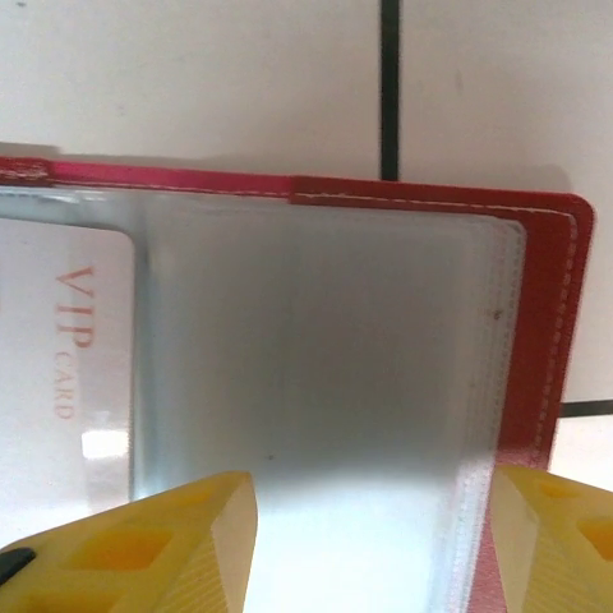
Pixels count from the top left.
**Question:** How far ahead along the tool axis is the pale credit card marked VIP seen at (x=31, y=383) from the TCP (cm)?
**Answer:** Still 1.0 centimetres.

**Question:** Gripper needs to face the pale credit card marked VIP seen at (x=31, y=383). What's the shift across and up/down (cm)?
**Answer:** Shift 6.5 centimetres to the left and 1.8 centimetres up.

